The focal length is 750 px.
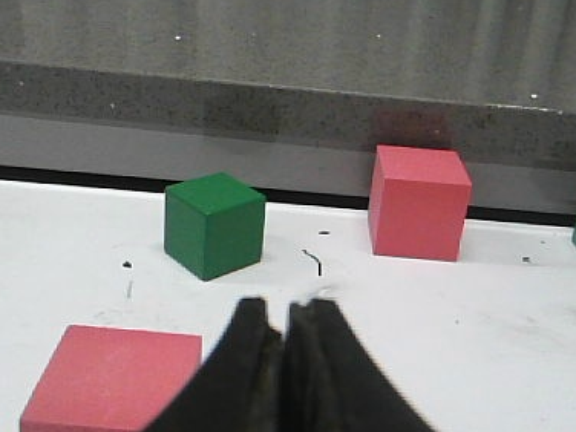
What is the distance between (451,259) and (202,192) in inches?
7.14

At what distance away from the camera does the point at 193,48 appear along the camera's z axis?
62.2 centimetres

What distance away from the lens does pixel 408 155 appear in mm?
542

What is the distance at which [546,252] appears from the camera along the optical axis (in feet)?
1.82

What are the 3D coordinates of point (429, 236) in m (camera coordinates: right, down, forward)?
(0.098, 0.014, 0.521)

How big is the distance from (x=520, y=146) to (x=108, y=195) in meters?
0.32

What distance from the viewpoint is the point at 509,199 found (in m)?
0.59

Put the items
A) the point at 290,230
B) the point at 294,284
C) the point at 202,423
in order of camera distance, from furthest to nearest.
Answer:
the point at 290,230 → the point at 294,284 → the point at 202,423

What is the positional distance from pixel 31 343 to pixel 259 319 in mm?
337

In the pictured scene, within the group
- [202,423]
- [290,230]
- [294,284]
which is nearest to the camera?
[202,423]

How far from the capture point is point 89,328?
33.0 cm

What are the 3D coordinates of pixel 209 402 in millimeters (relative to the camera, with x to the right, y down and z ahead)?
(-9, 20, 83)

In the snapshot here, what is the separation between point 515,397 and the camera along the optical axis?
1.337 feet

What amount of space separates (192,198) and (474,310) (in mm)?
192

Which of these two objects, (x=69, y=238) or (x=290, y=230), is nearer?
(x=69, y=238)

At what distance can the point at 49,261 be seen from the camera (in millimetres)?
489

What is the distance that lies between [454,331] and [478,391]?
0.05 m

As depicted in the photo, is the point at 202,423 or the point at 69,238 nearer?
the point at 202,423

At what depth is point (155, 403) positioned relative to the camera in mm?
290

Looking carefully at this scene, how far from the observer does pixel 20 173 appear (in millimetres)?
597

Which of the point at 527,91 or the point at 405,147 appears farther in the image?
the point at 527,91

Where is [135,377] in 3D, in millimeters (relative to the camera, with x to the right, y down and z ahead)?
(-60, 64, 303)

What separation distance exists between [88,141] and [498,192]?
32.2 cm
